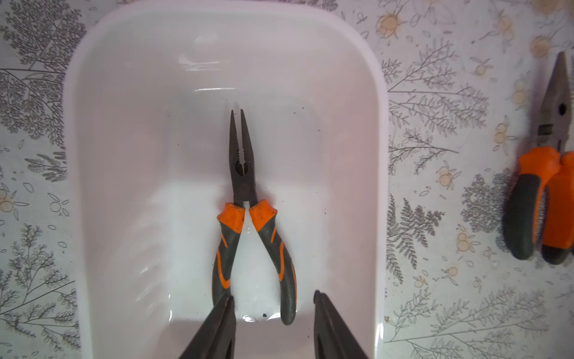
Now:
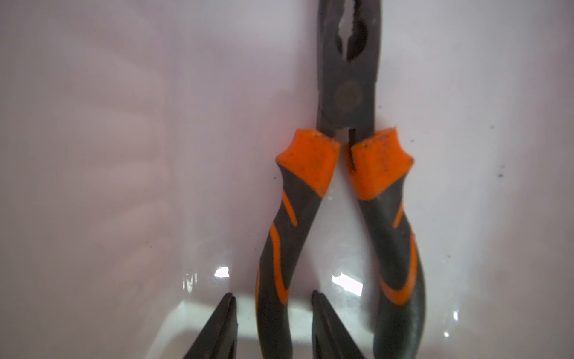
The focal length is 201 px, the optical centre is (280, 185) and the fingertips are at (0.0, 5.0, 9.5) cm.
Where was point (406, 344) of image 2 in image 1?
[285, 303]
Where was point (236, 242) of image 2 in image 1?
[196, 268]
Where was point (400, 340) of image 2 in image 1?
[285, 300]
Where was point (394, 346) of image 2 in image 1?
[283, 304]
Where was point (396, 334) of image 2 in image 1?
[283, 297]
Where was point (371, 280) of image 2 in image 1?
[271, 275]
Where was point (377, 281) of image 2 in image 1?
[273, 273]
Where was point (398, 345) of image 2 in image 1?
[282, 304]
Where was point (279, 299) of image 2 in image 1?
[223, 286]
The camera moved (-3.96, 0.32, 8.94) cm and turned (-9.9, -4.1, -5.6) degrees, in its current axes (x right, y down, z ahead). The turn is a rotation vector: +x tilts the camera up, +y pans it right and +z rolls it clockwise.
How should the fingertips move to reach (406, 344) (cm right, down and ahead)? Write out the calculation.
Match in image 1: (285, 303)
Lens distortion: small
Corrected for the turn = (285, 303) rotated by (9.9, 4.1, 5.6) degrees = (289, 261)
Shift in x = 289 − 406 = -117 px
Pixels from centre = 289 − 280 = 9 px
Depth = (focal length × move right − pixels from centre × move ahead) / shift = (201 × (-3.96) − 9 × 8.94) / (-117) = (-795.96 − 80.46) / (-117) = -876.42 / (-117) = 7.5 cm
Right of the camera ≈ 4.7 cm
Down from the camera ≈ 5.5 cm
Offset = (right, down, depth) − fingertips = (4.7, 5.5, 7.5) − (0.0, 5.0, 9.5) = (4.7, 0.5, -2.0) cm
Between the fingers? maybe
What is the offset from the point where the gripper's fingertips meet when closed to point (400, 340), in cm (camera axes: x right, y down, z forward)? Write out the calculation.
Match in image 1: (285, 300)
Lens distortion: small
Corrected for the turn = (285, 300) rotated by (9.9, 4.1, 5.6) degrees = (290, 259)
Shift in x = 290 − 400 = -110 px
Pixels from centre = 290 − 280 = 10 px
Depth = (focal length × move right − pixels from centre × move ahead) / shift = (201 × (-3.96) − 10 × 8.94) / (-110) = (-795.96 − 89.4) / (-110) = -885.36 / (-110) = 8.0 cm
Right of the camera ≈ 4.8 cm
Down from the camera ≈ 5.8 cm
Offset = (right, down, depth) − fingertips = (4.8, 5.8, 8.0) − (0.0, 5.0, 9.5) = (4.8, 0.8, -1.5) cm
Between the fingers? maybe
